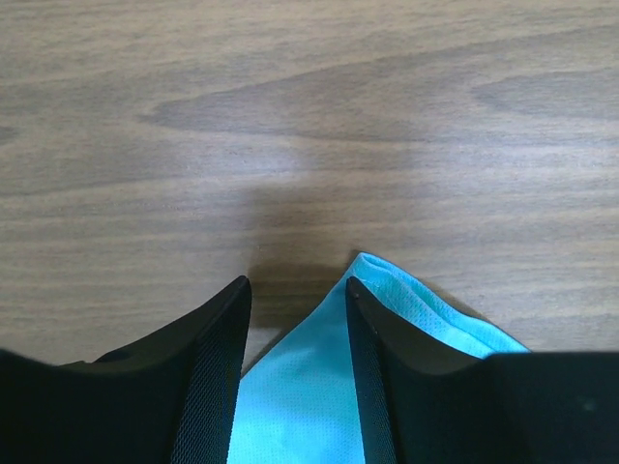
Right now, the teal cloth at pixel (297, 413) is 6.1 cm from the gripper tips.
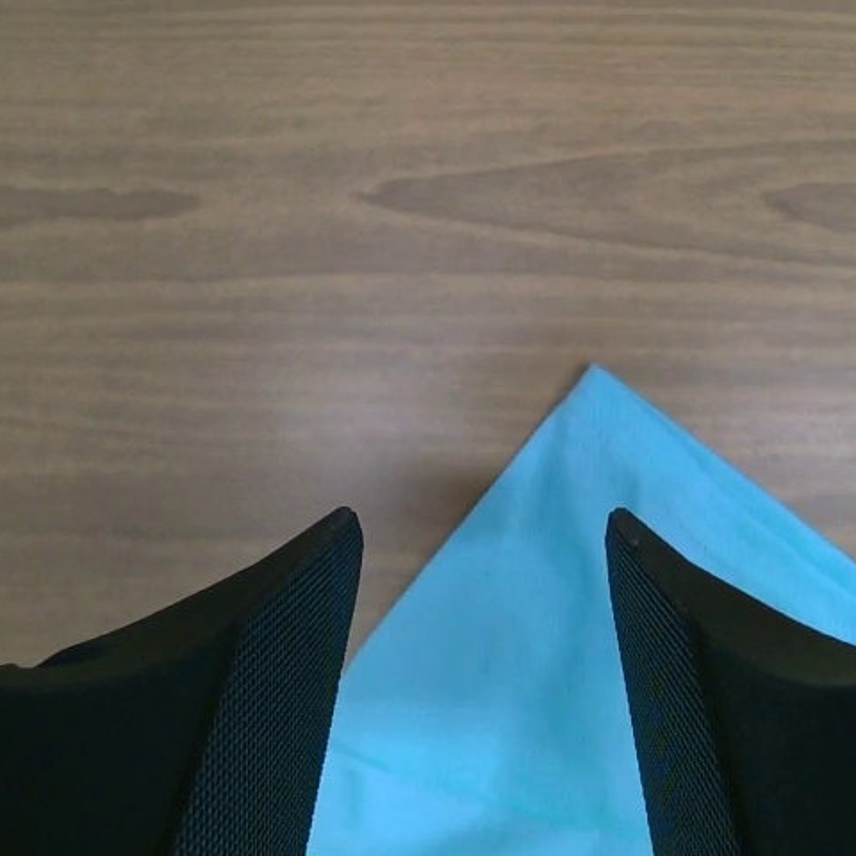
Right now, the teal cloth at pixel (482, 730) is 9.7 cm from the gripper tips.
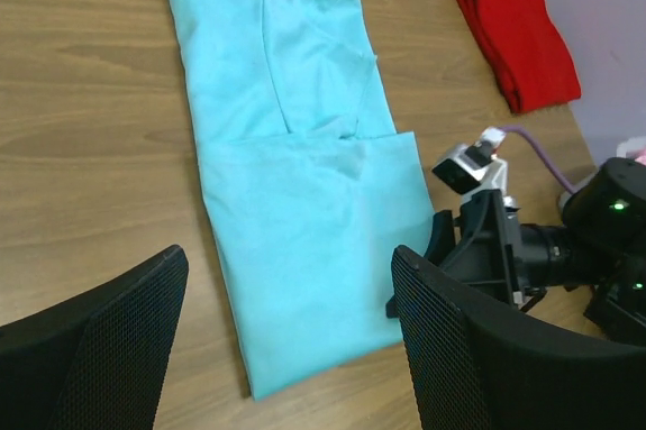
Right now, the teal cloth at pixel (316, 191) is 24.3 cm from the gripper tips.
